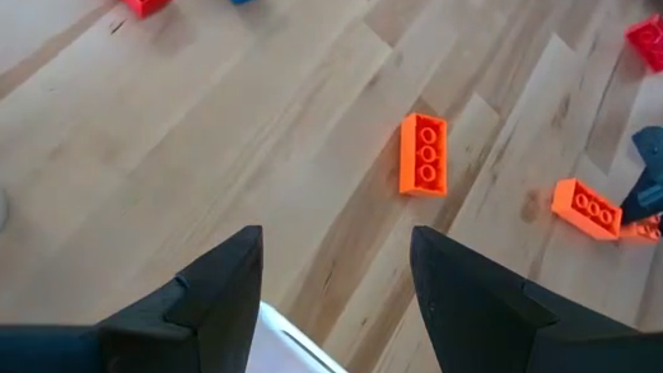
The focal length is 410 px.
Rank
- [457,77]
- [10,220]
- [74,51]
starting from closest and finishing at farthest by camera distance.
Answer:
[10,220], [74,51], [457,77]

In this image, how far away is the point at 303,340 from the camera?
0.698ft

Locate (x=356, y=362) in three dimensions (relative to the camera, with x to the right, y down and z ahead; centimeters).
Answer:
(1.8, 12.8, 30.4)

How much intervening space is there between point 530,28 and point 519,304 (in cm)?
46.6

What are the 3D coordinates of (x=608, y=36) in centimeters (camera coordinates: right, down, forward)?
(33.2, -18.1, 50.7)

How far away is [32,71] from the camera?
251 mm

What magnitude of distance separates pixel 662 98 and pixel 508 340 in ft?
1.99

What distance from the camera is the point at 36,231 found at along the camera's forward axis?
0.24 meters

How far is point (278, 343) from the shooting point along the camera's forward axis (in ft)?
0.93

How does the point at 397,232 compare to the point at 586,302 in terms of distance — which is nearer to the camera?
the point at 397,232

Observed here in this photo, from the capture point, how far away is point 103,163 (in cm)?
25.9

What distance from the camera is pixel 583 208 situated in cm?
40.2

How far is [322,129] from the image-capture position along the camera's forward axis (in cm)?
32.8

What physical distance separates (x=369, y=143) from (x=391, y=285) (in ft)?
0.38

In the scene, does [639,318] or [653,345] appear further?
[639,318]

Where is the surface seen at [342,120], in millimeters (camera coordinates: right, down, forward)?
(9, -54, 337)

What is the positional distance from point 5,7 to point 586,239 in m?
0.52

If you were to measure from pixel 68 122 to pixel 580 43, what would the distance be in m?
0.53

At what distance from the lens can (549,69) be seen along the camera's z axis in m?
0.45

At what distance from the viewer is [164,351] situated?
44mm

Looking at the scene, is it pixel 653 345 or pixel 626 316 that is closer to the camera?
pixel 653 345

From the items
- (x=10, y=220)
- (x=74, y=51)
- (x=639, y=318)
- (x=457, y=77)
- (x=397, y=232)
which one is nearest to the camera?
(x=10, y=220)

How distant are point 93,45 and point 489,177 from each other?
34.2cm
